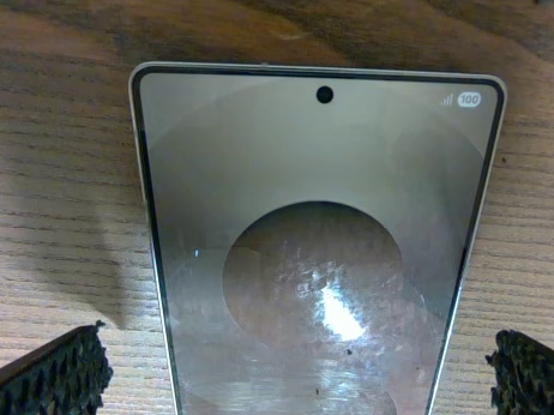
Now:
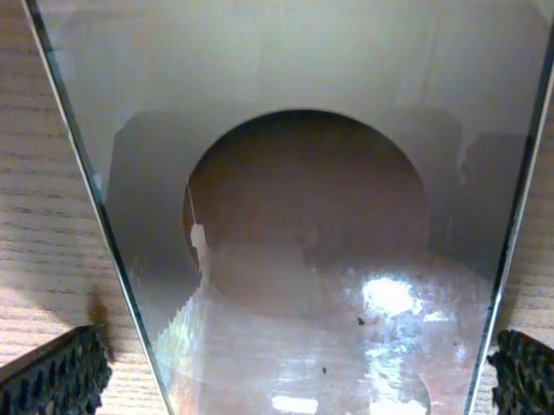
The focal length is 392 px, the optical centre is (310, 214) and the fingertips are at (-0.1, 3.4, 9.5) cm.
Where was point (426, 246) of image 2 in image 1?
[400, 294]
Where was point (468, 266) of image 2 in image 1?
[429, 310]
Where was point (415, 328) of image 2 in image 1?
[389, 356]
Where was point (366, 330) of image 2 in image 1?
[352, 358]
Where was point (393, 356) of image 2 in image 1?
[371, 379]
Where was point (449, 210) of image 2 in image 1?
[416, 270]
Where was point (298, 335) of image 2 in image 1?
[299, 363]
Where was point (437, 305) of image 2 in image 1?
[405, 339]
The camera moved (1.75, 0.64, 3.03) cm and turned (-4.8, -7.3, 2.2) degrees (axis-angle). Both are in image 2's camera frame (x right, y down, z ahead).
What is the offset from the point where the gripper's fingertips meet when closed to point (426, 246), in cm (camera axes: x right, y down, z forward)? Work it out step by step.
In image 1: (400, 294)
Lens distortion: small
Without the rotation = (400, 294) rotated by (4.8, 7.3, -2.2) degrees = (455, 258)
Shift in x = 455 − 426 = 29 px
Pixels from centre = 455 − 310 = 145 px
Depth = (focal length × move right − pixels from centre × move ahead) ÷ shift = (392 × 1.75 − 145 × 3.03) ÷ 29 = (686 − 439.35) ÷ 29 = 246.65 ÷ 29 = 8.5 cm
Right of the camera = (x − centre x) × depth ÷ focal length = (426 − 310) × 8.5 ÷ 392 = 2.5 cm
Down from the camera = (y − centre y) × depth ÷ focal length = (246 − 214) × 8.5 ÷ 392 = 0.7 cm
Offset = (right, down, depth) − fingertips = (2.5, 0.7, 8.5) − (-0.1, 3.4, 9.5) = (2.6, -2.7, -1.0) cm
If I closed now, would that point be between the fingertips? no
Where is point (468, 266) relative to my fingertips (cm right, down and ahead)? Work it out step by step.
In image 1: (429, 310)
Lens distortion: small
Without the rotation = (429, 310) rotated by (4.8, 7.3, -2.2) degrees = (487, 274)
Shift in x = 487 − 468 = 19 px
Pixels from centre = 487 − 310 = 177 px
Depth = (focal length × move right − pixels from centre × move ahead) ÷ shift = (392 × 1.75 − 177 × 3.03) ÷ 19 = (686 − 536.31) ÷ 19 = 149.69 ÷ 19 = 7.9 cm
Right of the camera = (x − centre x) × depth ÷ focal length = (468 − 310) × 7.9 ÷ 392 = 3.2 cm
Down from the camera = (y − centre y) × depth ÷ focal length = (266 − 214) × 7.9 ÷ 392 = 1.0 cm
Offset = (right, down, depth) − fingertips = (3.2, 1.0, 7.9) − (-0.1, 3.4, 9.5) = (3.3, -2.4, -1.6) cm
If I closed now, would that point be between the fingertips? no
